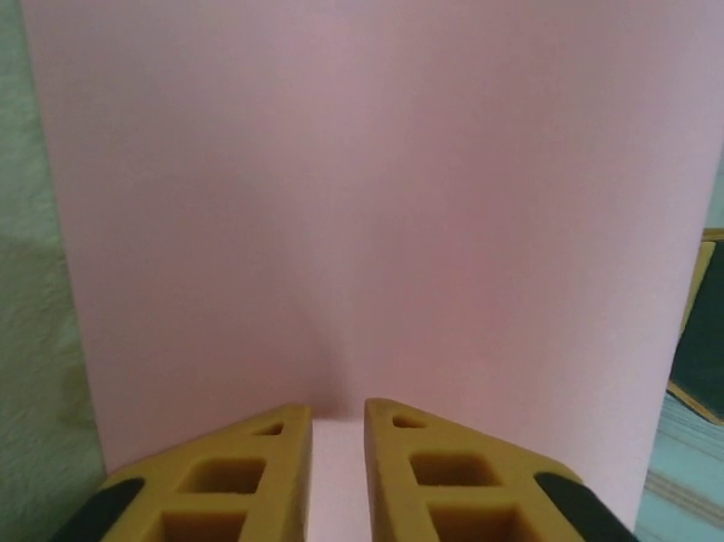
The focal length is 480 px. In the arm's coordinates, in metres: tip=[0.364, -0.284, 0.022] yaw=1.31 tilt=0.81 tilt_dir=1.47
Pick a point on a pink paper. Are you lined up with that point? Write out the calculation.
Pink paper: pixel (414, 182)
Spot straight below the gripper: (331, 418)
Offset right in the picture ≈ 0.018 m
Offset up in the picture ≈ 0.045 m
Picture right, in the arm's axes = (cos(yaw), sin(yaw)) = (cos(1.31), sin(1.31)) = (0.258, 0.966)
Picture up, in the arm's axes = (-sin(yaw), cos(yaw)) = (-0.966, 0.258)
Move = offset right × picture right + offset up × picture up = 0.018 × (0.258, 0.966) + 0.045 × (-0.966, 0.258) = (-0.039, 0.029) m
New position = tip + move = (0.364, -0.284) + (-0.039, 0.029) = (0.325, -0.255) m
Distance to move = √((-0.039)² + 0.029²) = 0.049 m
Lined up (within 0.02 m)? 0.049 ≥ 0.02, so no
